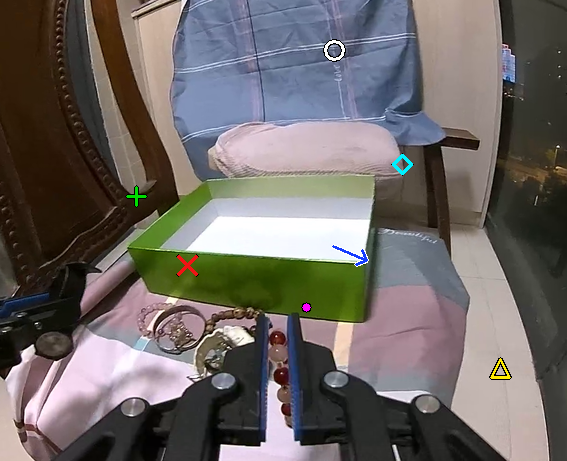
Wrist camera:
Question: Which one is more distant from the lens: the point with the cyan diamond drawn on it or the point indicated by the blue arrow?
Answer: the point with the cyan diamond drawn on it

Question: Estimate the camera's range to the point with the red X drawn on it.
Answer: 0.30 metres

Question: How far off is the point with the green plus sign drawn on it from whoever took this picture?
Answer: 0.40 metres

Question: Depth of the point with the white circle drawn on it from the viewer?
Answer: 0.92 metres

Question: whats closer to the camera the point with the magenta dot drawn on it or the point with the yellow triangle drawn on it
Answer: the point with the magenta dot drawn on it

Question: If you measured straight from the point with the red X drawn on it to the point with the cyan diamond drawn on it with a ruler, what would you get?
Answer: 0.41 metres

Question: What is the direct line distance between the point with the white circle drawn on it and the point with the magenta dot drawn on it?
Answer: 0.99 metres

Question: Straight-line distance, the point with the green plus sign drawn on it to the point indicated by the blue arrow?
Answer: 0.34 metres

